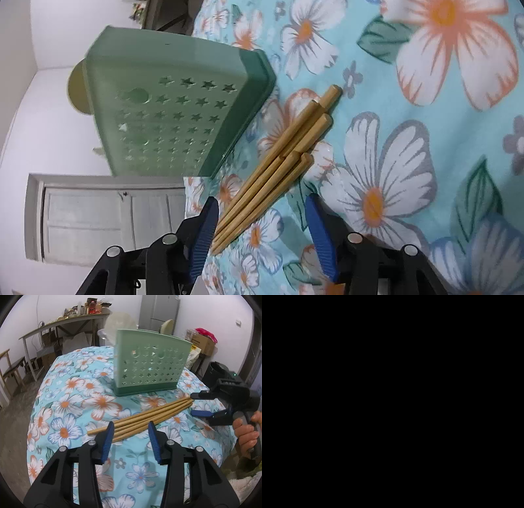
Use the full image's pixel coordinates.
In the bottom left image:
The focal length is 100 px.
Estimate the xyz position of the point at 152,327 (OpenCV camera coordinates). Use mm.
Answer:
(417, -1421, 1600)

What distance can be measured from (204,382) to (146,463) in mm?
1518

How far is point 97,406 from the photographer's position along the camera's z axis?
180 mm

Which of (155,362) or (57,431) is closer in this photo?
(57,431)

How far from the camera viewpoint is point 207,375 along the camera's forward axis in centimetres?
109.5

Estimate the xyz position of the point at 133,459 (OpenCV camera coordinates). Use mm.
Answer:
(4, 89, 130)

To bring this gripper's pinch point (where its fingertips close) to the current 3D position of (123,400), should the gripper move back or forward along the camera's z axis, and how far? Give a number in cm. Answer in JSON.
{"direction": "forward", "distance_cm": 6.7}

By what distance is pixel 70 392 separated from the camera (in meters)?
0.191

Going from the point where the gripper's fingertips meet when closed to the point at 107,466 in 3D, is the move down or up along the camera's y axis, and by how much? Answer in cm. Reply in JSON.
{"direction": "down", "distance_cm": 6.0}

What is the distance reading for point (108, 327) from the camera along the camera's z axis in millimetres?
162

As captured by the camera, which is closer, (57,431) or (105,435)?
(105,435)

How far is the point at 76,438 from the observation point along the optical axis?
13.6 centimetres

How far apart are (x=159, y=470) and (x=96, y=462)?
0.108 meters

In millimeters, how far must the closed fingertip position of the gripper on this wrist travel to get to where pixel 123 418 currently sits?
49

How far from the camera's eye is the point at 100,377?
0.250 metres

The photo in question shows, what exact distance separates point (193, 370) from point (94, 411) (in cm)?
191.5

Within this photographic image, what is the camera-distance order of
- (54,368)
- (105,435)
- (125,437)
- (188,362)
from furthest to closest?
1. (188,362)
2. (54,368)
3. (125,437)
4. (105,435)

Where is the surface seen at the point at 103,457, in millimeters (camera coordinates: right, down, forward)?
(-22, 44, 65)

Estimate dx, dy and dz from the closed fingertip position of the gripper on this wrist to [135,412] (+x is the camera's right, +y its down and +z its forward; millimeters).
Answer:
(8, -9, 62)

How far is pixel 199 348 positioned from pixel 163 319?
3.394ft

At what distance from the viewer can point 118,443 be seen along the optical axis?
14.6cm

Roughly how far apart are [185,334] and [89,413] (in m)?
1.847

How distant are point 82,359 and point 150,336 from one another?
262mm

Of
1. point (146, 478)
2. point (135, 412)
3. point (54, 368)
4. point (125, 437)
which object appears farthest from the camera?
point (54, 368)

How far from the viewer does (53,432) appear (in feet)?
0.424

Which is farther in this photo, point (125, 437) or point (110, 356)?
point (110, 356)

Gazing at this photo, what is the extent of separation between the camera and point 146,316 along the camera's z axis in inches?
61.44
